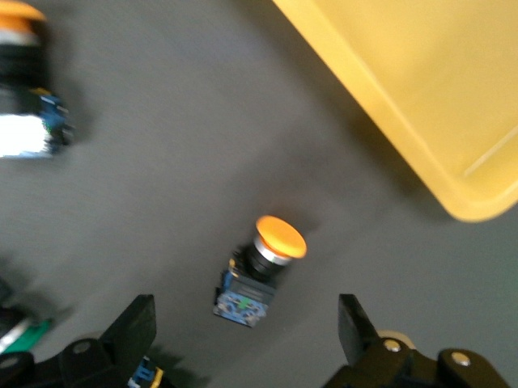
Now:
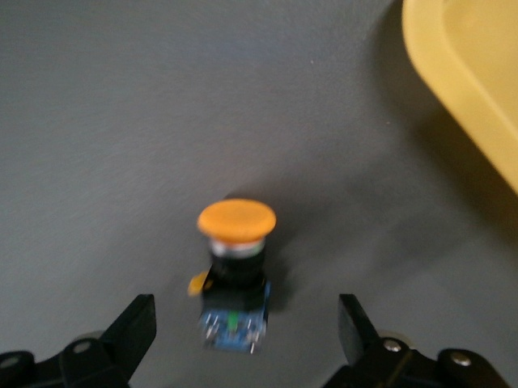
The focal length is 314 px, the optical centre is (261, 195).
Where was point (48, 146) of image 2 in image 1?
out of view
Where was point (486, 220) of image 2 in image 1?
[261, 38]
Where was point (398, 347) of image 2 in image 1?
on the gripper
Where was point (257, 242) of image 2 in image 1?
[19, 35]
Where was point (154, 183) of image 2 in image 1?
out of view
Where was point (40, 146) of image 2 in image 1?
out of view
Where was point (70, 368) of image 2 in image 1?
on the gripper
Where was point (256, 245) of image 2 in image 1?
[17, 36]
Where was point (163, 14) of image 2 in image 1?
out of view
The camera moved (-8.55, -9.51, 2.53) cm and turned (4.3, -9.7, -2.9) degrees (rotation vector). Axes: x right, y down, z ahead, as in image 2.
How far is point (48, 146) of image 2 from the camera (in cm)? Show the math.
Match in image 1: out of view, so can't triangulate
Depth by eye: about 17.0 cm
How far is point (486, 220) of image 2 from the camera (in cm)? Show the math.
Match in image 1: (261, 38)
Lens distortion: small
Without the rotation = (261, 38) rotated by (-4.3, 9.7, 2.9) degrees = (321, 66)
Disparity in x = 321 - 486 = -165 px
Pixels from centre = 321 - 261 = 60 px
Depth = (focal length * move right - pixels from centre * move ahead) / disparity = (314 * (-8.55) - 60 * 2.53) / (-165) = (-2684.7 - 151.8) / (-165) = -2836.5 / (-165) = 17.2 cm
